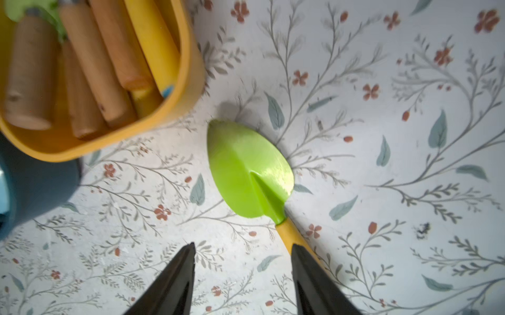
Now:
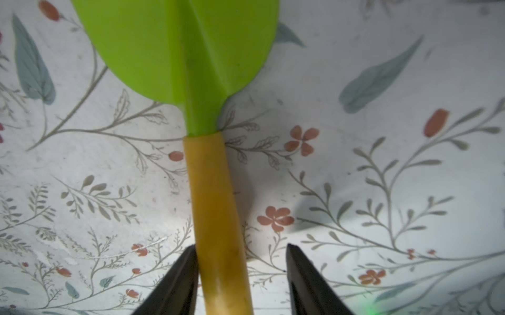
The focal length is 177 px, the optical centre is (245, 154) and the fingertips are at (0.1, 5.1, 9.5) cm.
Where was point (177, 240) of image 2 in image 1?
[242, 284]
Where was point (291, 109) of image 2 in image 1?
[308, 217]
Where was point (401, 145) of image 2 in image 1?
[360, 236]
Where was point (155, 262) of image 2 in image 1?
[223, 301]
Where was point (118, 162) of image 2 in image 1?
[221, 234]
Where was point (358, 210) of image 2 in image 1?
[346, 270]
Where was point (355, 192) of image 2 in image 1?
[343, 259]
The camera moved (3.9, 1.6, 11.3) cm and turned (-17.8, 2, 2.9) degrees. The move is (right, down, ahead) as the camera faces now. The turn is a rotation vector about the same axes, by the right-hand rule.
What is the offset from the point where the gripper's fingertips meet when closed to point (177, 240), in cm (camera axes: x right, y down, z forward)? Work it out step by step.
Match in image 1: (242, 284)
Lens distortion: small
With the camera's turn undone = (242, 284) rotated by (17.8, -2, -2.9) degrees = (241, 213)
Parallax in x = 241 - 177 = 64 px
Pixels from centre = 241 - 245 = -4 px
Depth = (focal length × move right - pixels from centre × move ahead) / parallax = (177 × 3.9 - (-4) × 11.3) / 64 = (690.3 - (-45.2)) / 64 = 735.5 / 64 = 11.5 cm
Right of the camera ≈ -4.4 cm
Down from the camera ≈ 5.2 cm
From the fingertips = (right, down, depth) - fingertips = (-4.4, 5.2, 11.5) - (0.1, 5.1, 9.5) = (-4.5, 0.1, 2.0) cm
Would the fingertips close on that exact spot? no
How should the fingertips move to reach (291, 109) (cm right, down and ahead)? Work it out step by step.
Match in image 1: (308, 217)
Lens distortion: small, but non-square pixels can throw off triangulation
Depth by eye ≈ 7.7 cm
Right of the camera ≈ 2.0 cm
Down from the camera ≈ -1.8 cm
From the fingertips = (right, down, depth) - fingertips = (2.0, -1.8, 7.7) - (0.1, 5.1, 9.5) = (1.9, -6.9, -1.8) cm
Would the fingertips close on that exact spot? no
